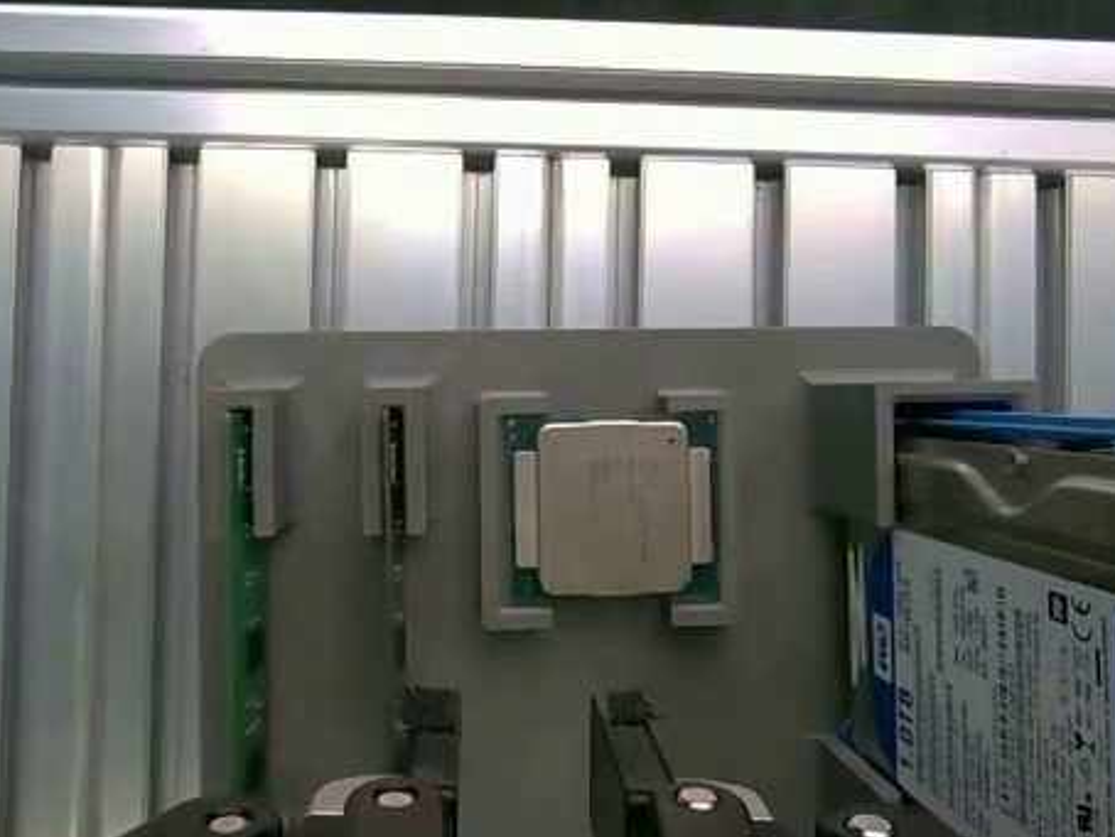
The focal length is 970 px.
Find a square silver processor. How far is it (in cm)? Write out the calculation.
Position in the image: (610, 474)
Endpoints: (612, 424), (616, 596)
Size in the image = sqrt((616 - 612)**2 + (596 - 424)**2) = 172 px
Real size ~ 4.2 cm
Depth = focal length * real size / size in the image = 970 * 4.2 / 172 = 23.7 cm
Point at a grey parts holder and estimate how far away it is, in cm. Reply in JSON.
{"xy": [740, 666], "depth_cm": 25.2}
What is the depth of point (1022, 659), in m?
0.17
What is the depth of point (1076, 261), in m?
0.27
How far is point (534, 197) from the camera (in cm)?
26.3
